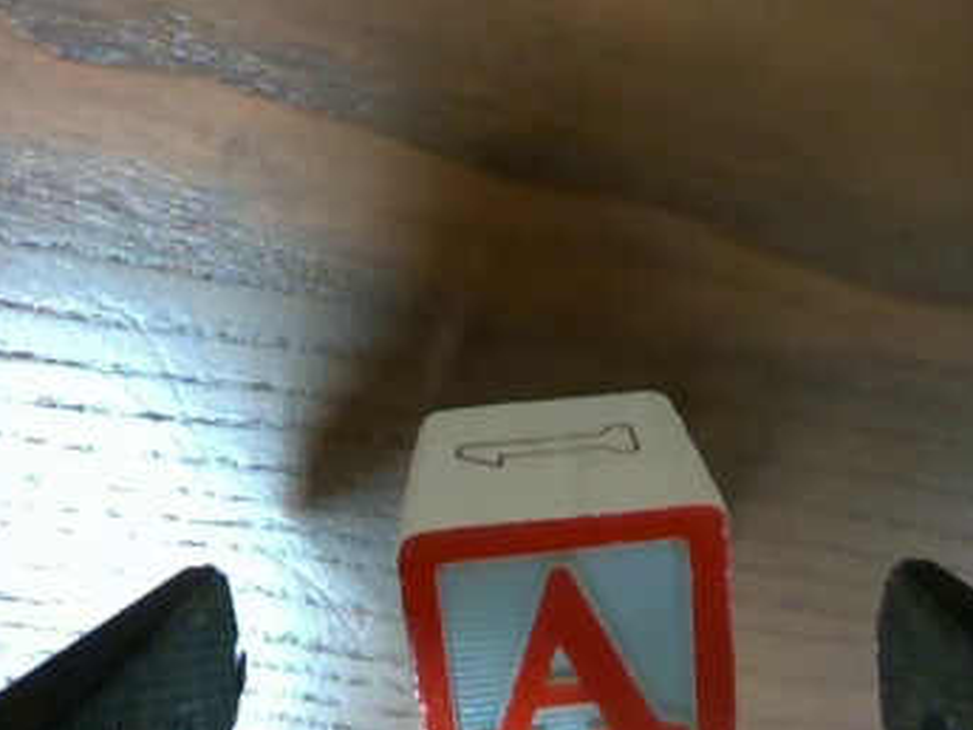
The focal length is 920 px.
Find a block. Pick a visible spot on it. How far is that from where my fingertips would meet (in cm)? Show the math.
Where the fingertips would meet: at (543, 636), depth ≈ 9.5 cm
Block: at (564, 533), depth ≈ 7.9 cm
Forward = object depth − fingertip depth = 7.9 − 9.5 = -1.6 cm
Right of the fingertips ≈ 0.2 cm
Down from the fingertips ≈ -1.5 cm
Distance = √(forward² + right² + down²) = √((-1.6)² + 0.2² + (-1.5)²) = 2.2 cm
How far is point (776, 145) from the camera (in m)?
0.10
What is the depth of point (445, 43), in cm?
9.8
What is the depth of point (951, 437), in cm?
11.2
